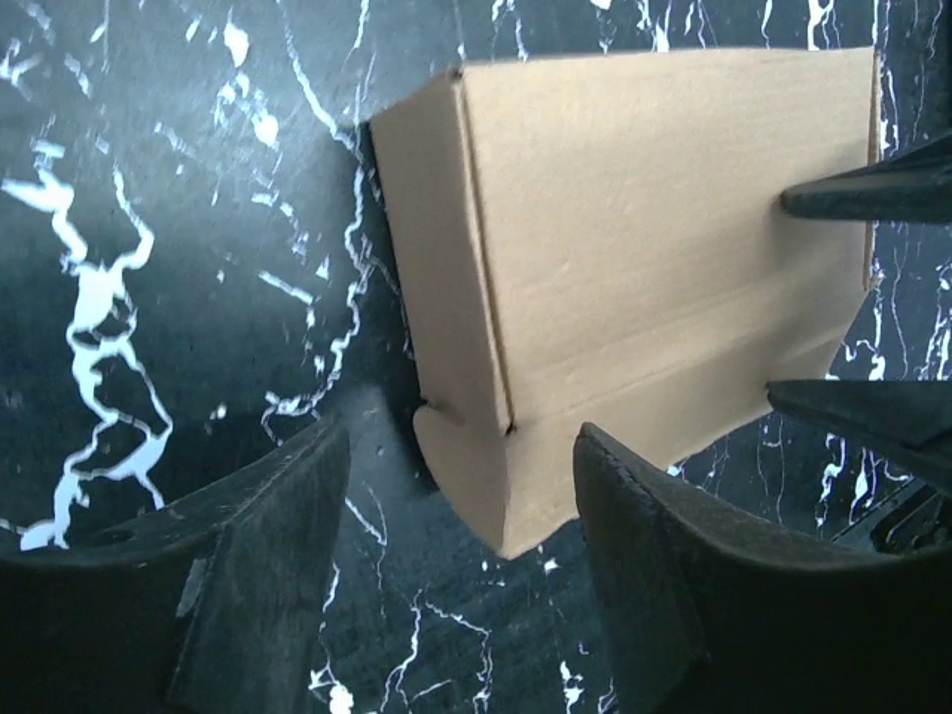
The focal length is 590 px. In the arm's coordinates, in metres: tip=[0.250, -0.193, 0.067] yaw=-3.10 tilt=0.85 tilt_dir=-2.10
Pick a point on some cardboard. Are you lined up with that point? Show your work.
Cardboard: pixel (603, 267)
Where the gripper would land, going straight down: (377, 392)
Gap right in the image ≈ 0.047 m
Gap up in the image ≈ 0.041 m
Image right, in the arm's axes = (cos(yaw), sin(yaw)) = (cos(-3.10), sin(-3.10)) = (-0.999, -0.042)
Image up, in the arm's axes = (-sin(yaw), cos(yaw)) = (0.042, -0.999)
Move = gap right * image right + gap up * image up = 0.047 * (-0.999, -0.042) + 0.041 * (0.042, -0.999) = (-0.045, -0.043) m
New position = tip + move = (0.250, -0.193) + (-0.045, -0.043) = (0.205, -0.236) m
Distance to move = sqrt((-0.045)^2 + (-0.043)^2) = 0.062 m
Lined up (within 0.02 m)? 0.062 >= 0.02, so no
